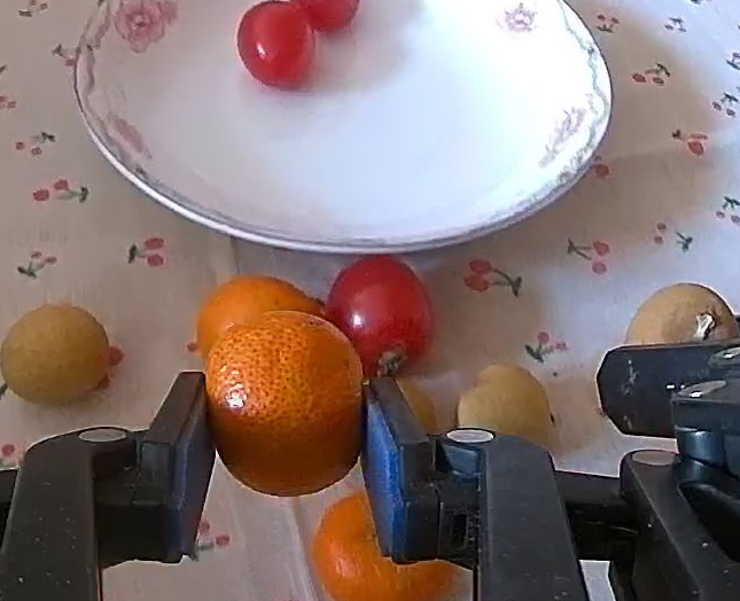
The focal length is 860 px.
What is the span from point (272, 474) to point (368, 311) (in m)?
0.096

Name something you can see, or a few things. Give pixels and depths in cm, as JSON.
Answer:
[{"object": "mandarin", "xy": [285, 400], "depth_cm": 14.0}]

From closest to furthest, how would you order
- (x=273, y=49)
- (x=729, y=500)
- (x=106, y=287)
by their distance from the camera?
(x=729, y=500) → (x=106, y=287) → (x=273, y=49)

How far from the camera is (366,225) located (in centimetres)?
27.5

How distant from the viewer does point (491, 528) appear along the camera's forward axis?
87 millimetres

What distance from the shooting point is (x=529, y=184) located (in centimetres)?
27.3

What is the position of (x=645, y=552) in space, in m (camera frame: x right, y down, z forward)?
(0.032, 0.029, 0.092)

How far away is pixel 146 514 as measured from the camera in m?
0.103

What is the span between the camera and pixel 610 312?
0.269 metres

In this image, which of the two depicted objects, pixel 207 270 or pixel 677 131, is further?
pixel 677 131

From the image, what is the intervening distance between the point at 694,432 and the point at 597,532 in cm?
2.0

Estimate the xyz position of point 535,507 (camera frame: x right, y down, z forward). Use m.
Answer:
(0.018, 0.023, 0.091)

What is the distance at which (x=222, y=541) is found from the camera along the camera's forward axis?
21.5 centimetres

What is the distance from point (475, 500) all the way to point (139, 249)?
0.189 m

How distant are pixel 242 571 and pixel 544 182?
0.469 feet

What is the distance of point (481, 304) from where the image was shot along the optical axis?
0.875 feet

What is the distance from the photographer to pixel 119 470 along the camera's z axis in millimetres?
108

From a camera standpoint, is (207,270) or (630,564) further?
(207,270)
